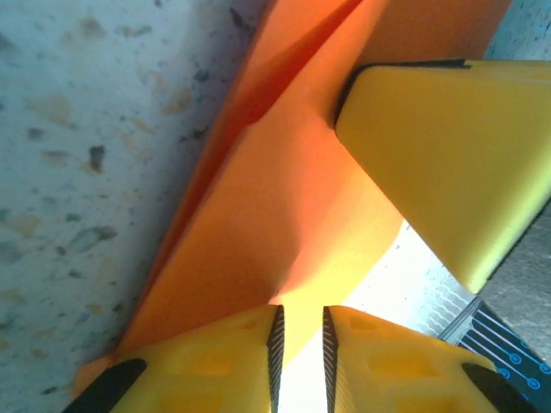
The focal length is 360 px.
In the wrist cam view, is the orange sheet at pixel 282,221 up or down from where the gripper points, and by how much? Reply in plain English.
About 32 mm up.
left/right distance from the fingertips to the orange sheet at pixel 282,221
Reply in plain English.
Roughly 4 mm left.
